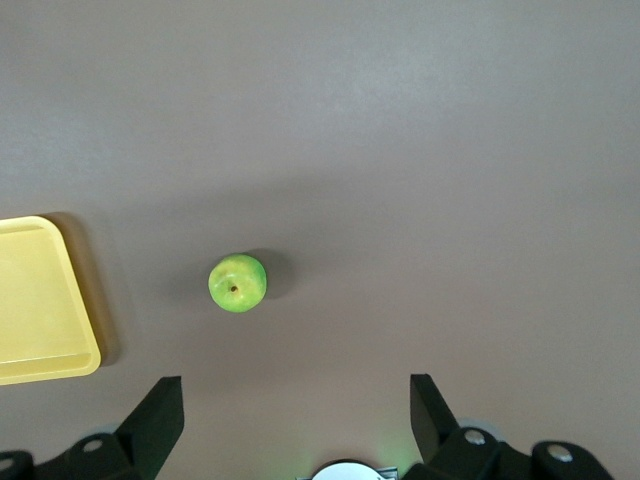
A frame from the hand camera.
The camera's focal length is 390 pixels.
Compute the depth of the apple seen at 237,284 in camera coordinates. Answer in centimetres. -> Roughly 52.4 centimetres from the viewpoint.
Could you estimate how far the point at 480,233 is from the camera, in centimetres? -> The camera is 57.0 centimetres from the point at 480,233.
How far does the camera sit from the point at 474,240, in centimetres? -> About 57.4 centimetres from the camera.
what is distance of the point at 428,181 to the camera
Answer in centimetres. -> Approximately 55.1 centimetres.
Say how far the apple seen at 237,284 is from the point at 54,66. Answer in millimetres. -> It comes to 384 millimetres.
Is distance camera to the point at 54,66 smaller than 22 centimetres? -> No.
